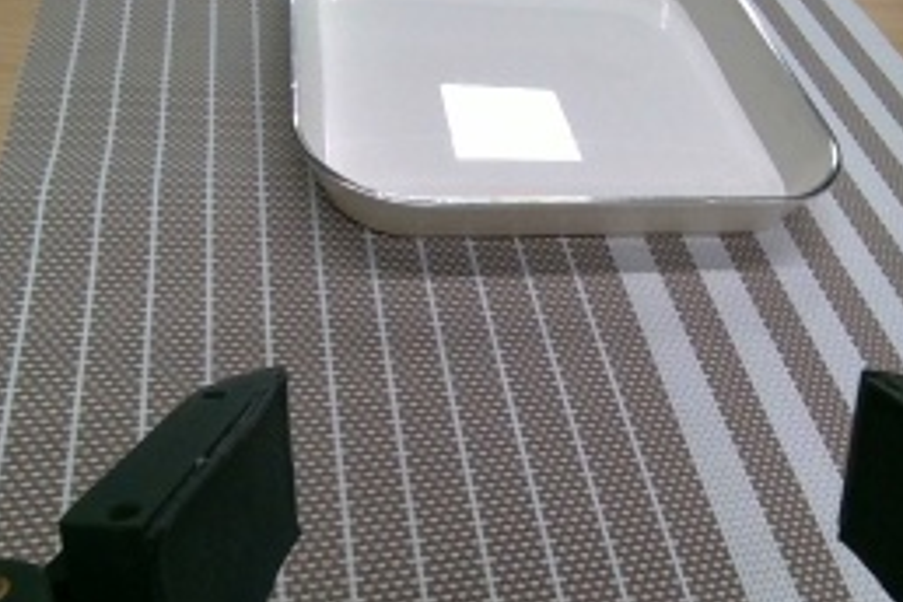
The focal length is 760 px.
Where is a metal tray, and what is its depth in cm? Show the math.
Position in the image: (547, 92)
Edge pixels: (295, 92), (799, 92)
Size in pixels = 799 - 295 = 504 px
Actual size ~ 15.4 cm
Depth = focal length * actual size / size in pixels = 760 * 15.4 / 504 = 23.2 cm
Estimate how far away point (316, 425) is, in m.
0.16
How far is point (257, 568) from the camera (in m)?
0.08
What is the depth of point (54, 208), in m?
0.18
